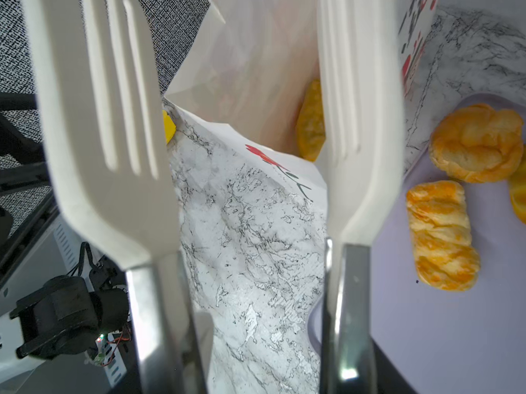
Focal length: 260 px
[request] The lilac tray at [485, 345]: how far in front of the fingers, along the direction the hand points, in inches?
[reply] 4.3 in
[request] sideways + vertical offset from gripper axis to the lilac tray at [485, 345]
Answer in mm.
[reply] 237 mm to the right and 194 mm down
